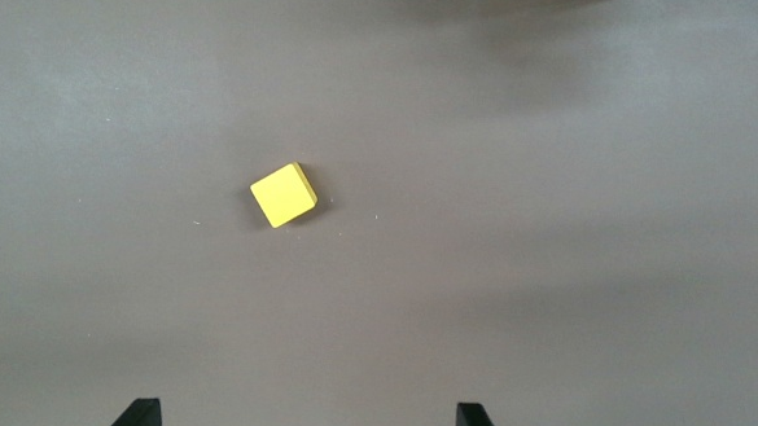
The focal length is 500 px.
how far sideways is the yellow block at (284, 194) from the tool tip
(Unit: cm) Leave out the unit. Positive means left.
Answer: 4.8
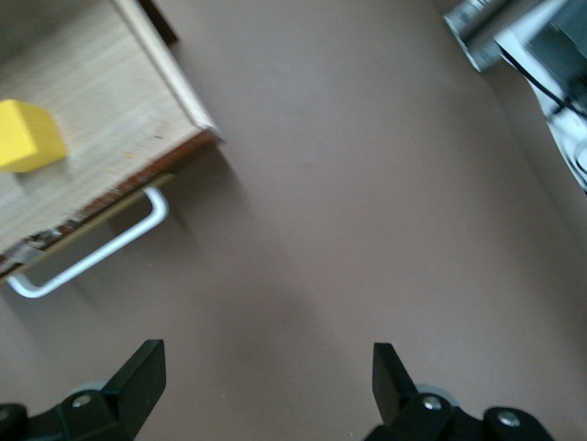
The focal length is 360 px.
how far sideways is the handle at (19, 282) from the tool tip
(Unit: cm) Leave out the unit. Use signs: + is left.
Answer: 25.5
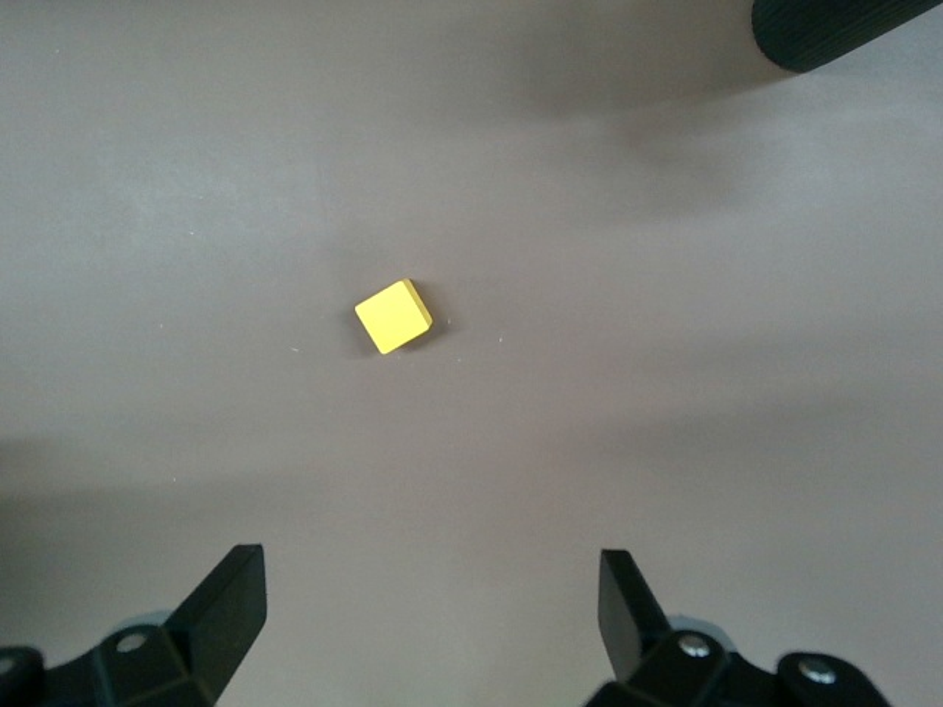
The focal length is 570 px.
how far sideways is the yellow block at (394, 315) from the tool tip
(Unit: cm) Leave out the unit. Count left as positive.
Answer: 5.6
